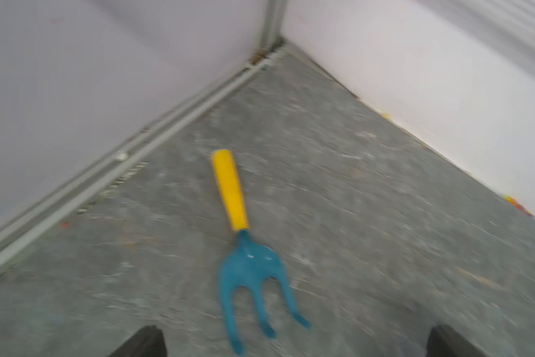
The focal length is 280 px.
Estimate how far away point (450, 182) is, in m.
0.474
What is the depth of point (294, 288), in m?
0.303
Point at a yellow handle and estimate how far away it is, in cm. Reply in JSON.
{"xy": [223, 163], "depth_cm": 33.7}
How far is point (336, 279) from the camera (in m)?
0.324
